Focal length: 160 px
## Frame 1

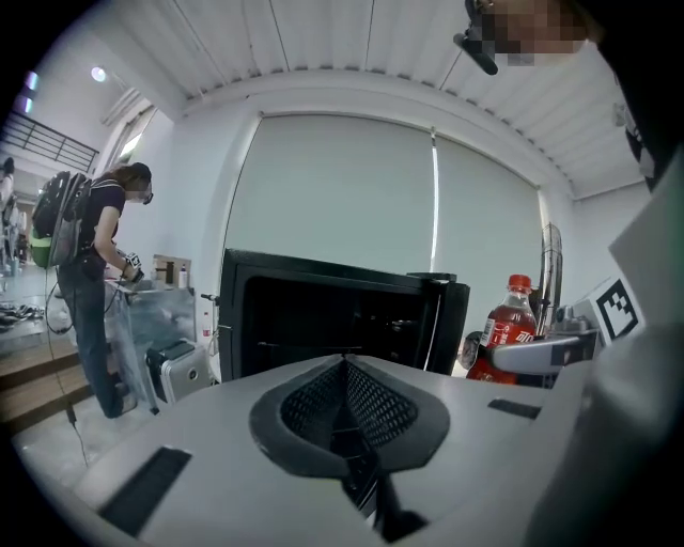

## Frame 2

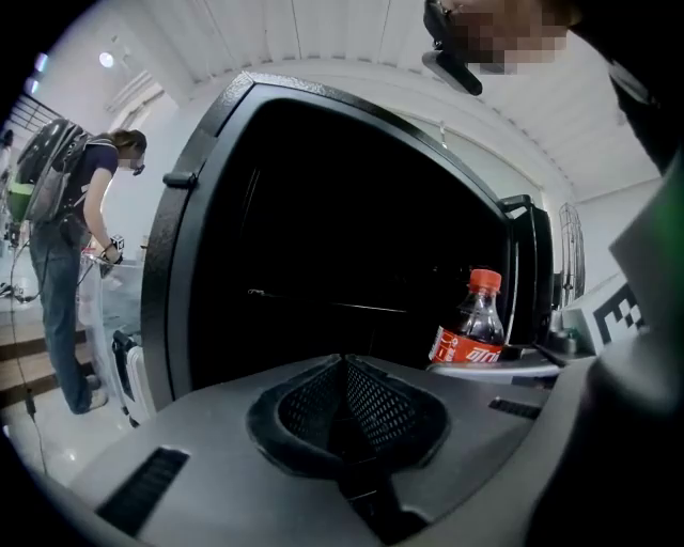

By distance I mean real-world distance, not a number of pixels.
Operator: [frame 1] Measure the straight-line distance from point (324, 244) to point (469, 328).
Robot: 1.463 m
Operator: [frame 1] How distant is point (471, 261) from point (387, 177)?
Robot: 1.017 m
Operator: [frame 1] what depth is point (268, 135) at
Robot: 1.168 m
